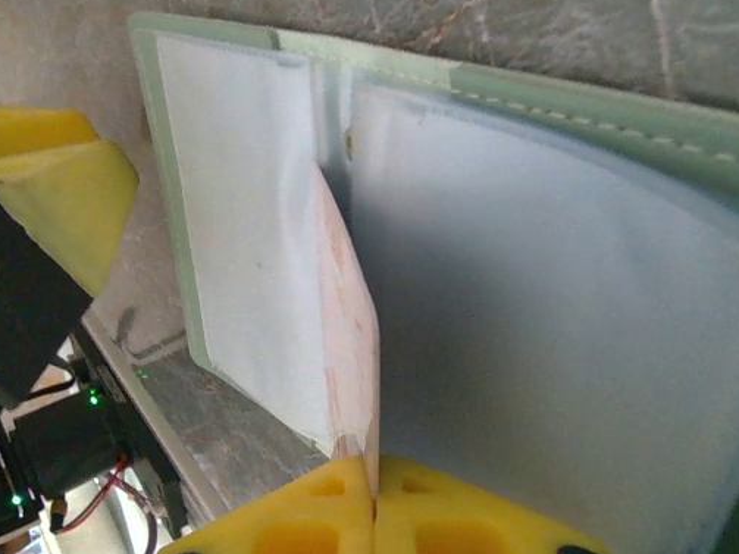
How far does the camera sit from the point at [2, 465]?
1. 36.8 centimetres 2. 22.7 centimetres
1.
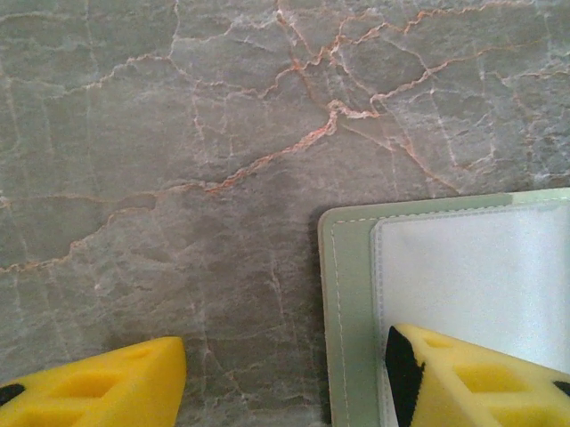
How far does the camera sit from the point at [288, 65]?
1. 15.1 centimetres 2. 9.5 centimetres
2.
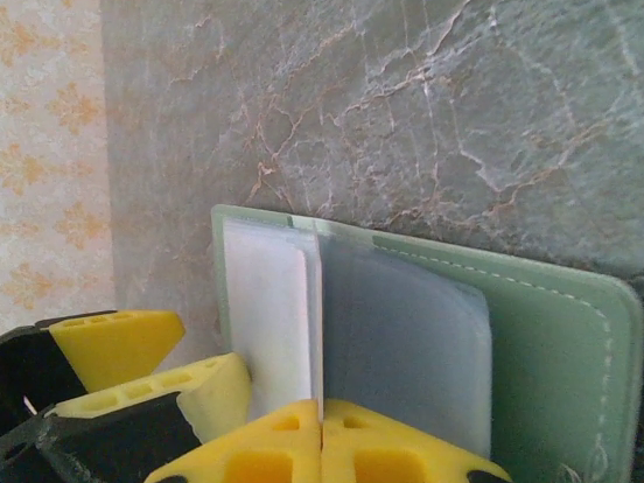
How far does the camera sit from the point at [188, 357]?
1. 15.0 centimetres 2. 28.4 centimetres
2.
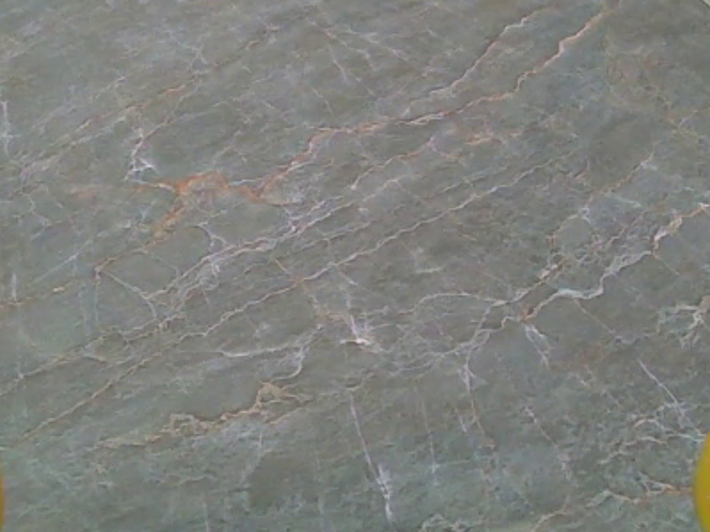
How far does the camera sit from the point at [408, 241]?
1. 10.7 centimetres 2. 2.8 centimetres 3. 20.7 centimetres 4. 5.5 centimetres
3.
